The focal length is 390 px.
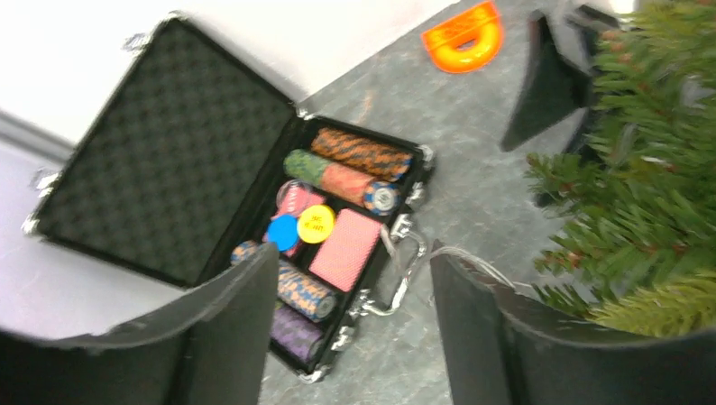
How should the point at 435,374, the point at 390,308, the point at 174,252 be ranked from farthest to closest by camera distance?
the point at 174,252, the point at 390,308, the point at 435,374

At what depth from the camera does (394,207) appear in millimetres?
469

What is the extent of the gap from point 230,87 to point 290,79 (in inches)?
4.49

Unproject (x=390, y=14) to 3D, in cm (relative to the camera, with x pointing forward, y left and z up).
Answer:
(56.8, -4.8, 27.4)

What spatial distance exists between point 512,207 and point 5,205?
23.01 inches

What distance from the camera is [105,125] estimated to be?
442 millimetres

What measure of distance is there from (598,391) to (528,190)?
40.9 centimetres

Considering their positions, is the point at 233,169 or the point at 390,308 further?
the point at 233,169

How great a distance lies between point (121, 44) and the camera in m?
0.47

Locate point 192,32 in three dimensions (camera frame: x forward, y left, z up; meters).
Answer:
(0.473, 0.201, 0.207)

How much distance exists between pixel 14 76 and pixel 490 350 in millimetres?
602

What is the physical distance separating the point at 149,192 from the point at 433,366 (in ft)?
1.28

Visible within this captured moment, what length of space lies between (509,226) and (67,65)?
1.812 ft

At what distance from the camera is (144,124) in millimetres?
465

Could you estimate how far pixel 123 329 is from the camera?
0.07 meters

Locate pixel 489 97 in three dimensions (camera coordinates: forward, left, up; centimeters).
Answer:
(49.0, -16.5, 13.2)

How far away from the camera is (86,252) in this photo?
1.476 feet

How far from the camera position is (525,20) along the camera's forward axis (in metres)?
0.51

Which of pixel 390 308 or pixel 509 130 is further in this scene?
pixel 390 308

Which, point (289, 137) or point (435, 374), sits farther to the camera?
point (289, 137)

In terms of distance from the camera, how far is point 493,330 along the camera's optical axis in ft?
0.27

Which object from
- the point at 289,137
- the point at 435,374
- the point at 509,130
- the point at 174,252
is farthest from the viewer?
the point at 289,137

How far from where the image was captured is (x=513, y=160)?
44.6cm
